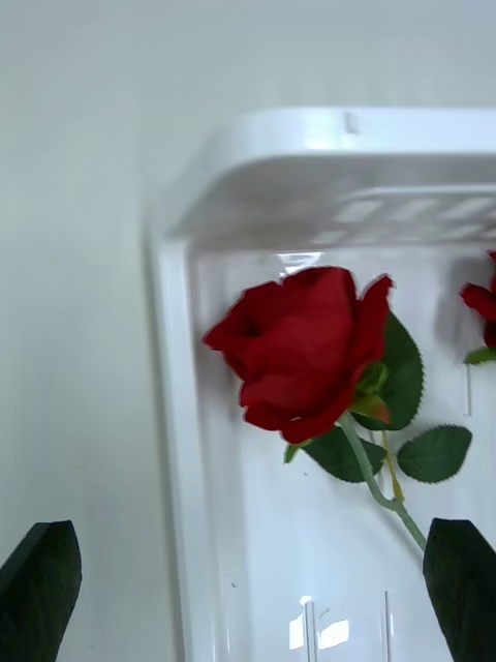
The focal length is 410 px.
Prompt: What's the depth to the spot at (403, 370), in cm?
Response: 22.1 centimeters

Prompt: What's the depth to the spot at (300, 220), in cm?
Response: 16.8 centimeters

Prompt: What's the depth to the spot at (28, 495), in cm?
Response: 22.6 centimeters

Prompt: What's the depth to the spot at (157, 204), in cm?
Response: 22.8 centimeters

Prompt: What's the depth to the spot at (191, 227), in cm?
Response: 17.3 centimeters

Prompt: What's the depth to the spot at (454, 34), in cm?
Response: 24.4 centimeters

